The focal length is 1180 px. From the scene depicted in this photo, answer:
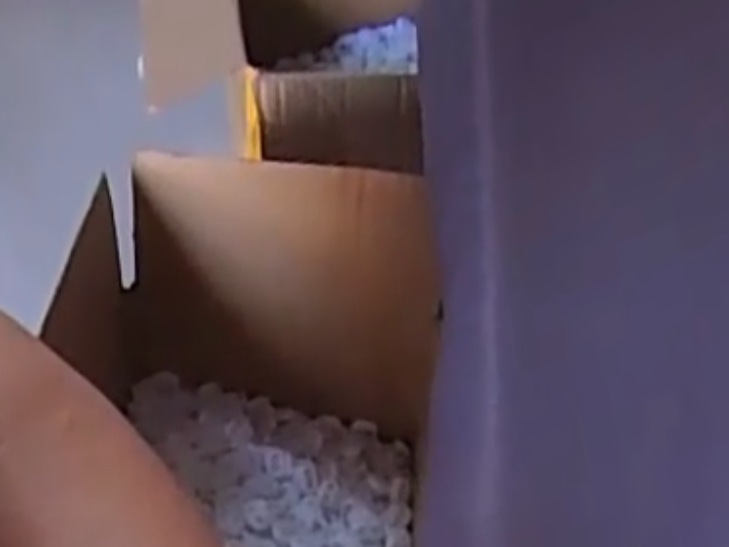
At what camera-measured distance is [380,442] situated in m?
0.953

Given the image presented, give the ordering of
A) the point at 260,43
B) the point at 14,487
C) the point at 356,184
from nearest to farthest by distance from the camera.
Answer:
the point at 14,487
the point at 356,184
the point at 260,43

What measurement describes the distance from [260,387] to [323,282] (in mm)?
129

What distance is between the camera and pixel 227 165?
2.596 feet

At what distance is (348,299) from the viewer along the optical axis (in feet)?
2.842

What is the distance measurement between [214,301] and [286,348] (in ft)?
0.238

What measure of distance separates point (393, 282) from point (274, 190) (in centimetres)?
11.8

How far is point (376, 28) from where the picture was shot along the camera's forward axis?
1222 millimetres

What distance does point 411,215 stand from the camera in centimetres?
80.8

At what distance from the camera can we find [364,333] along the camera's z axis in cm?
89.0

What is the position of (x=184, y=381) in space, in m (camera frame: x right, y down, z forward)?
(-0.143, 0.087, 0.933)

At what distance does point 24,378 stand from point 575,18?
14.32 inches

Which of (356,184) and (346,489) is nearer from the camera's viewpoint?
(356,184)

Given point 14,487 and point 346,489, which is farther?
point 346,489

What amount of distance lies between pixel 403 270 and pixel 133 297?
0.654 ft

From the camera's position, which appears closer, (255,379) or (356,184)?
(356,184)

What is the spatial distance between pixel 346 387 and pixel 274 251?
15.4 centimetres

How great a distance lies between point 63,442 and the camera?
0.295 metres

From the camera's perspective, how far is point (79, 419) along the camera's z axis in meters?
0.302

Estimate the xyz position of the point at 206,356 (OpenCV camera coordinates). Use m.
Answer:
(-0.123, 0.065, 0.913)

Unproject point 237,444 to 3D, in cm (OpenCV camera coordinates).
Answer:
(-9.5, 12.8, 87.7)

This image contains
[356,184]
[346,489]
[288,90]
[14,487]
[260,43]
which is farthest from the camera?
[260,43]

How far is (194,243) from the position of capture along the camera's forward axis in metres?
0.827
